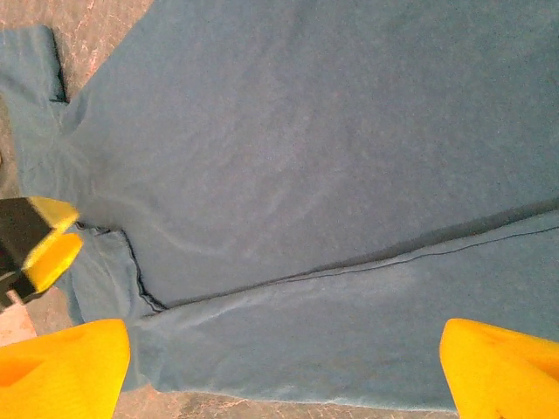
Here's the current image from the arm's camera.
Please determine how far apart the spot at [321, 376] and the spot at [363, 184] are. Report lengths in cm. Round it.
16 centimeters
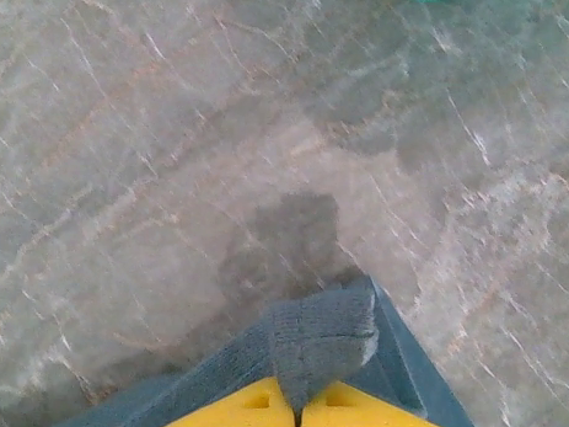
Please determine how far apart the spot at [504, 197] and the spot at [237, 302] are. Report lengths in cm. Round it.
10 centimeters
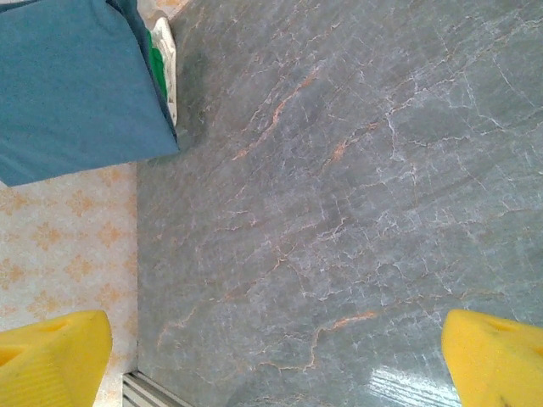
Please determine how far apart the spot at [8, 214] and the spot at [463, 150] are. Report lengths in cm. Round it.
77 centimeters
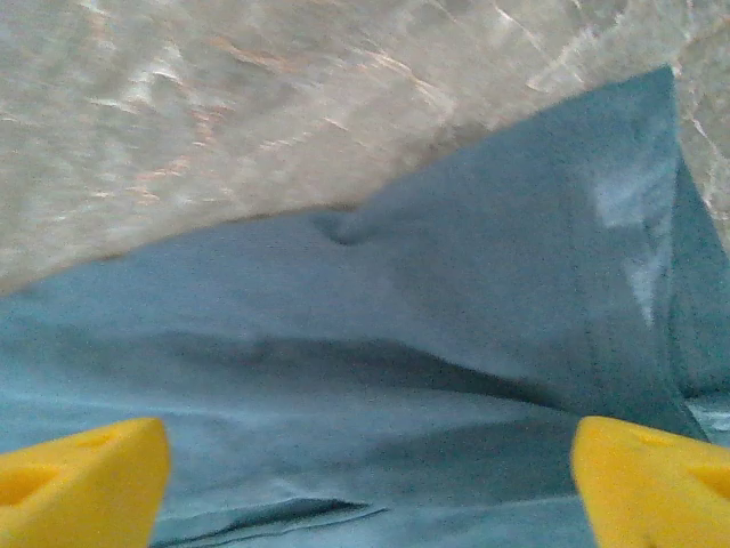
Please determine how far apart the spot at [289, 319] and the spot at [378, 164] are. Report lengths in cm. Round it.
6 centimeters
